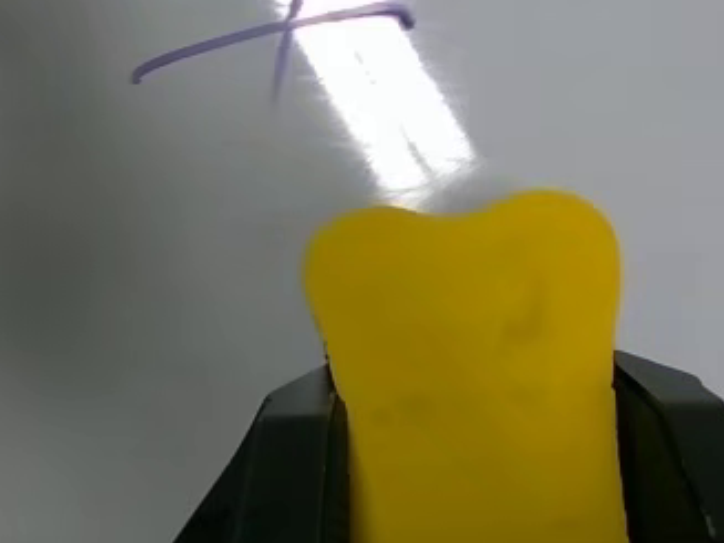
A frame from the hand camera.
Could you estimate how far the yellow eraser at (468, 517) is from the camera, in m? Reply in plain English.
From where the picture was taken, the yellow eraser at (468, 517) is about 0.08 metres away.
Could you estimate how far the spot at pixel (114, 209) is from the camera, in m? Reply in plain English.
From where the picture was taken, the spot at pixel (114, 209) is about 0.12 metres away.
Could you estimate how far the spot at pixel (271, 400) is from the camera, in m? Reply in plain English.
From where the picture was taken, the spot at pixel (271, 400) is about 0.09 metres away.
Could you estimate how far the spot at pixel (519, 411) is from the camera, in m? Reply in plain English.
From where the picture was taken, the spot at pixel (519, 411) is about 0.08 metres away.
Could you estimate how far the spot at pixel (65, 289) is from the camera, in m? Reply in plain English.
From where the picture was taken, the spot at pixel (65, 289) is about 0.12 metres away.
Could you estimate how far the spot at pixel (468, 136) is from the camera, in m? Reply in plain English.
From where the picture was taken, the spot at pixel (468, 136) is about 0.12 metres away.
